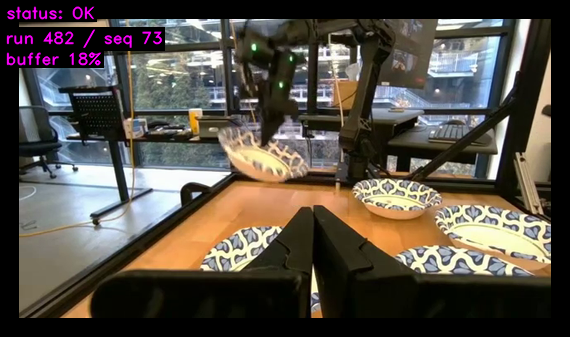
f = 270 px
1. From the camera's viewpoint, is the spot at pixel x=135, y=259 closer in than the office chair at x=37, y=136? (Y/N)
Y
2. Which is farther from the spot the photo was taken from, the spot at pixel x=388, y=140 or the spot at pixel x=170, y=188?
the spot at pixel x=170, y=188
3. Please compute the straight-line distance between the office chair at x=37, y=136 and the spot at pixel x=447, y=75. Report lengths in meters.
around 4.95 metres
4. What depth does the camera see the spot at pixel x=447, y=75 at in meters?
around 2.79 metres
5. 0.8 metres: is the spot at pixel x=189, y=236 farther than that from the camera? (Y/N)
N
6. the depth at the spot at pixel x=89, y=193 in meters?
around 3.14 metres
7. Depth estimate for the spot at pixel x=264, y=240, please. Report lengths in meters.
around 0.42 metres
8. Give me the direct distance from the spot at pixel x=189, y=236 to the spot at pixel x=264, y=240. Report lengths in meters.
around 0.16 metres
